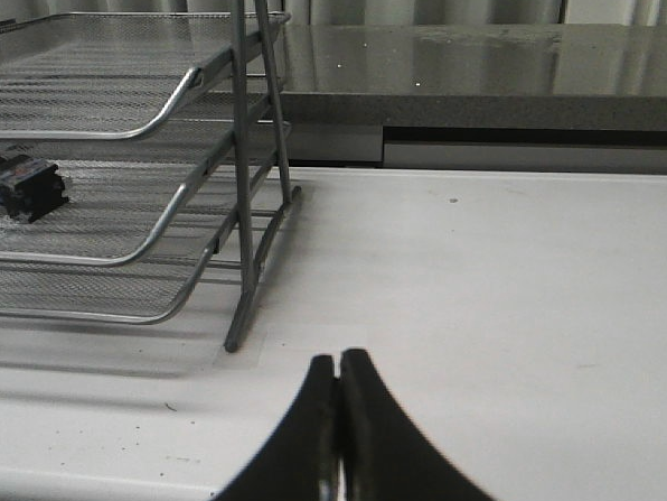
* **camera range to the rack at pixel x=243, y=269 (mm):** 428
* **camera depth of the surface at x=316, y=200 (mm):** 616
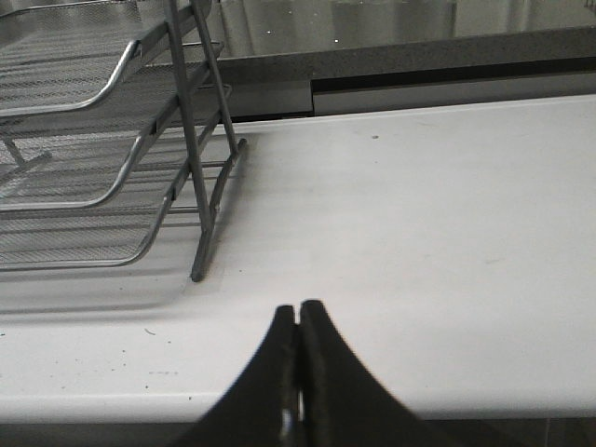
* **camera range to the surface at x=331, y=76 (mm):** 647
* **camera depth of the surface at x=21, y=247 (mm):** 453
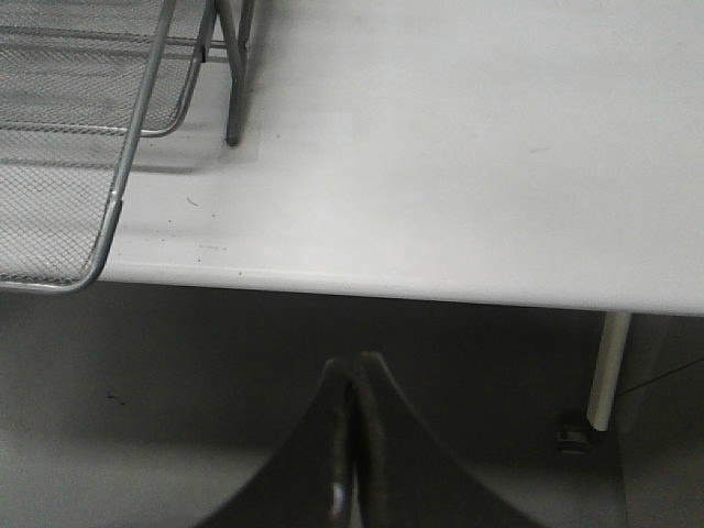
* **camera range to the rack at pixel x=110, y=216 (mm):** 275
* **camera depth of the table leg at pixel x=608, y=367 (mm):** 745
